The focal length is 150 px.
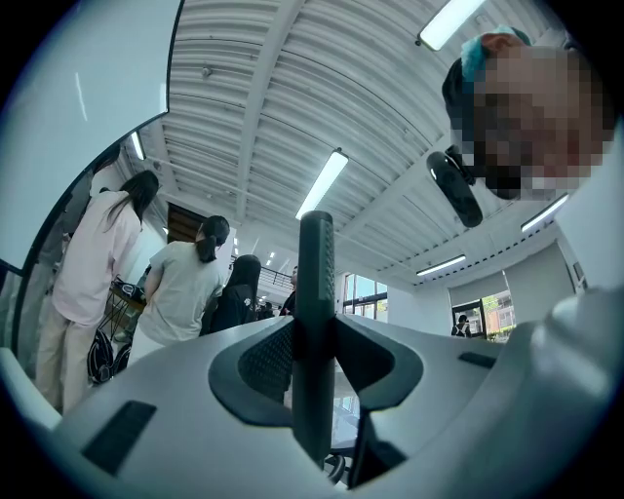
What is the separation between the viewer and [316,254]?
0.105m

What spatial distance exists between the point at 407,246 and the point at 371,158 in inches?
77.93

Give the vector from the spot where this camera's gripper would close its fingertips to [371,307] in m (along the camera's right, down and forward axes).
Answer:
(2.147, 2.120, 4.737)

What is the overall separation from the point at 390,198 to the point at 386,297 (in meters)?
4.100

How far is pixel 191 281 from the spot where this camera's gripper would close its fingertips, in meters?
0.781

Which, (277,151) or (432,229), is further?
(432,229)

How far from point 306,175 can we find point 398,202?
4.383 feet

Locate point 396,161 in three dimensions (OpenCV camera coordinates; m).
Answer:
(0.961, -0.981, 1.399)

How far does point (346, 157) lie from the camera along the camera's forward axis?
1251 millimetres

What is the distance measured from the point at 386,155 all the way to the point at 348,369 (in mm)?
1883

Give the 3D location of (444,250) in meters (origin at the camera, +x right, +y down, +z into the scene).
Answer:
(2.736, 0.079, 2.440)

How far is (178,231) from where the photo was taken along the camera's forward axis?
9.216 feet

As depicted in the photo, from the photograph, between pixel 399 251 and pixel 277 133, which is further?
pixel 399 251

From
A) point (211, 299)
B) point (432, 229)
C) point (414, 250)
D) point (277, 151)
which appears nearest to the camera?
point (211, 299)

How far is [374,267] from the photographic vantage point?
11.992ft

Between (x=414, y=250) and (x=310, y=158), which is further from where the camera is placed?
(x=414, y=250)

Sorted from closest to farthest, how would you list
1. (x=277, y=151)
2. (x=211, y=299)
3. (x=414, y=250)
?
(x=211, y=299), (x=277, y=151), (x=414, y=250)

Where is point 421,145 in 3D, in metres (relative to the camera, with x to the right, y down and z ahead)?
(1.169, -1.085, 1.161)

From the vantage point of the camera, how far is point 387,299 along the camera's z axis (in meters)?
4.635

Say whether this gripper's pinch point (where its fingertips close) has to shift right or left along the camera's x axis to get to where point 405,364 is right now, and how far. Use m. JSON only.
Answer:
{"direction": "right", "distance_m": 0.032}

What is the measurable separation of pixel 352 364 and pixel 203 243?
2.778 feet

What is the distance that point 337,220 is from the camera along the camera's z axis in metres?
2.452

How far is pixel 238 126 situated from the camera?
52.38 inches

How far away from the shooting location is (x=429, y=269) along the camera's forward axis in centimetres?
260.9

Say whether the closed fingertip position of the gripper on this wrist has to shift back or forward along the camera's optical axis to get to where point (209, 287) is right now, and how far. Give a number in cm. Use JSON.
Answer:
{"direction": "forward", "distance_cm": 57.2}

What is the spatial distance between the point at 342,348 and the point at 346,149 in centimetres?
180.9

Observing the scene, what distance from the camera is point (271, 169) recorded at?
1.824 metres
